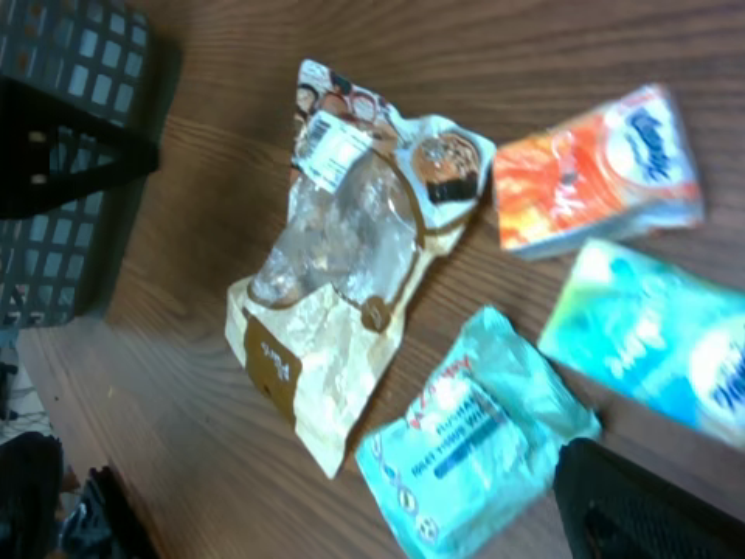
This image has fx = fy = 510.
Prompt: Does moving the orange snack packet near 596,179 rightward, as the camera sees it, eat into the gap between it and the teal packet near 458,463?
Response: No.

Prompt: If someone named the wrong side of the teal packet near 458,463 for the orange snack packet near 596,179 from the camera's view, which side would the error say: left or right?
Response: Left.

